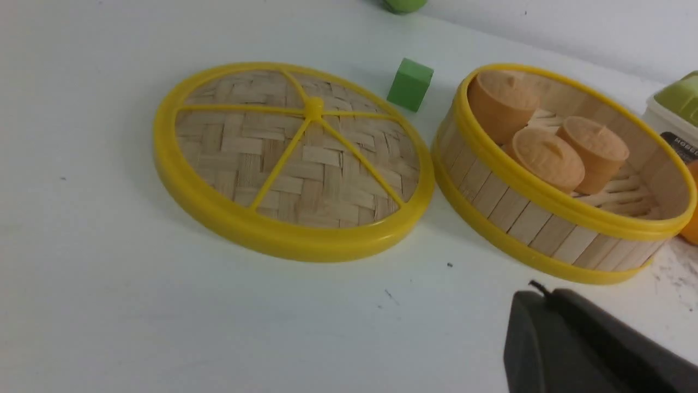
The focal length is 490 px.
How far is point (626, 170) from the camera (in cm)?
47.0
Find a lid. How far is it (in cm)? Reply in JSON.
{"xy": [294, 158], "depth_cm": 34.7}
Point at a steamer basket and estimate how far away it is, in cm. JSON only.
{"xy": [525, 213], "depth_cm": 36.7}
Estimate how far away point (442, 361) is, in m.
0.299
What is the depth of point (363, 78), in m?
0.527
